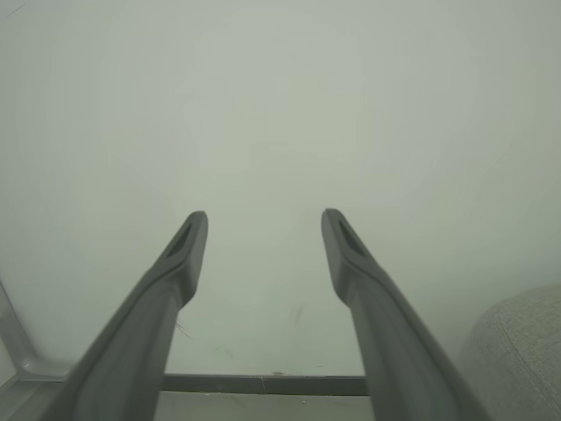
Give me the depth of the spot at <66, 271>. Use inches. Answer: 24.3 in.
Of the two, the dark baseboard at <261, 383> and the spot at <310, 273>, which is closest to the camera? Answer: The spot at <310, 273>.
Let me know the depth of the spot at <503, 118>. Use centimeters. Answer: 43.2 cm.
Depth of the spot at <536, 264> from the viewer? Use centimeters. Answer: 48.5 cm.
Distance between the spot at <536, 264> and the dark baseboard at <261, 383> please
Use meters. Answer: 0.559 m.
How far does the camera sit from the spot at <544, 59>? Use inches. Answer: 16.0 in.
